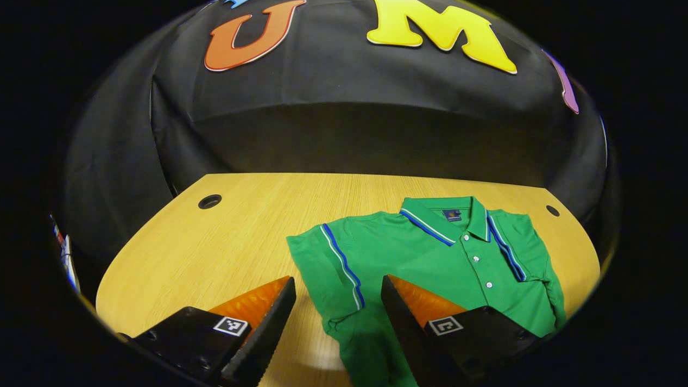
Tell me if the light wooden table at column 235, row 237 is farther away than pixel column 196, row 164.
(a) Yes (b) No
(b)

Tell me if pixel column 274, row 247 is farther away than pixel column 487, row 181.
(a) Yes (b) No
(b)

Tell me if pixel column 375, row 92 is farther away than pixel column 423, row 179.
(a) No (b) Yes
(a)

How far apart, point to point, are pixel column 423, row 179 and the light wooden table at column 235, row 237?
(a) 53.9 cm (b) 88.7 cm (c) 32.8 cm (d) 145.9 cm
(c)

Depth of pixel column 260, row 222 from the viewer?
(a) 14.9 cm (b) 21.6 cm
(b)

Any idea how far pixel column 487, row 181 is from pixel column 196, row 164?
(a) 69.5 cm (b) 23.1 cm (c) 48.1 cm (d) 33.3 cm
(a)

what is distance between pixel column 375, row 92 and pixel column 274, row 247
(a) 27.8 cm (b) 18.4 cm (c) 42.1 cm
(a)

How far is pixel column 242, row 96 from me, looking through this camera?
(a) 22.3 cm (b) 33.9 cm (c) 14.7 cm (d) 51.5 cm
(a)

